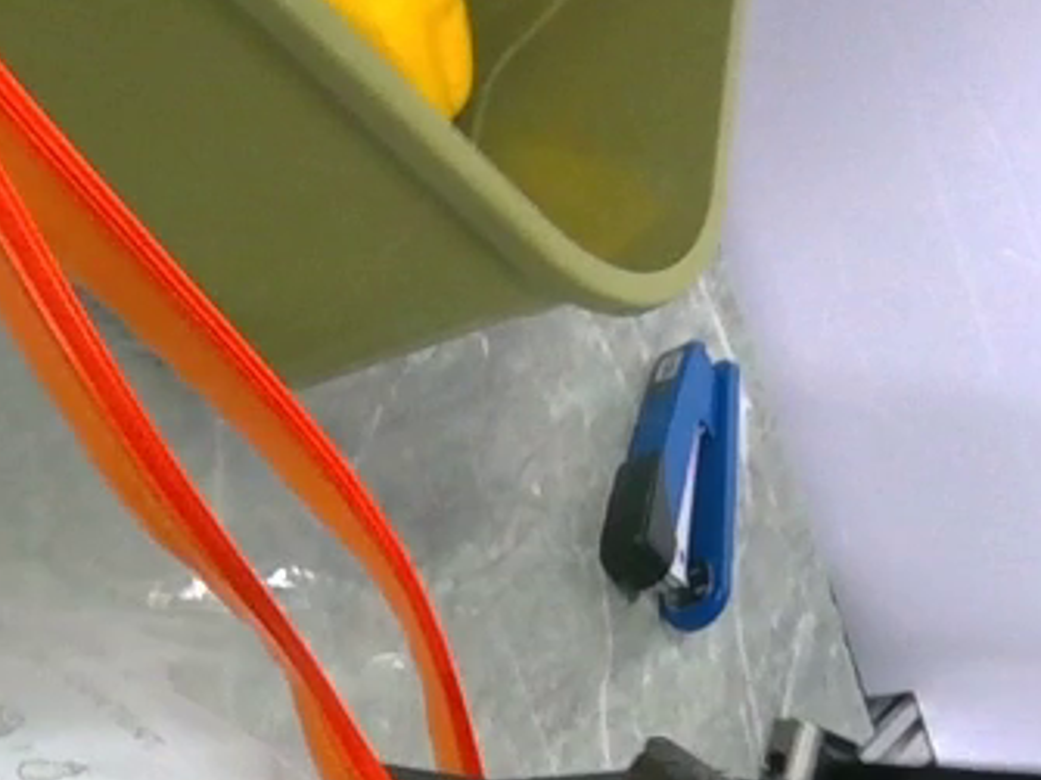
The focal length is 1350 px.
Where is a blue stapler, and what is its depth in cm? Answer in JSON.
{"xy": [672, 501], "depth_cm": 63.1}
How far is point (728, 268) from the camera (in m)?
0.78
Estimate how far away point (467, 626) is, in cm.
54.6
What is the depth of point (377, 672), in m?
0.50
